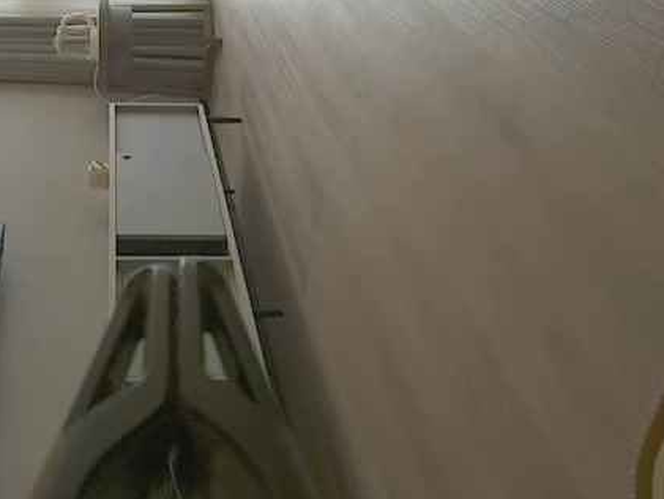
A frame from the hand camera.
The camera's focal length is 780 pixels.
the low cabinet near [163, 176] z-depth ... 7.6 ft.
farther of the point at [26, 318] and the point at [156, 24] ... The point at [156, 24].
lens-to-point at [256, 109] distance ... 8.6 ft.
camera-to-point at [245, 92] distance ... 9.2 ft.
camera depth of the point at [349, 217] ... 5.6 ft.
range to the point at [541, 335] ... 3.3 ft.
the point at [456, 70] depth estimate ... 3.8 ft.
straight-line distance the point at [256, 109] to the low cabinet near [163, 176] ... 1.6 ft.
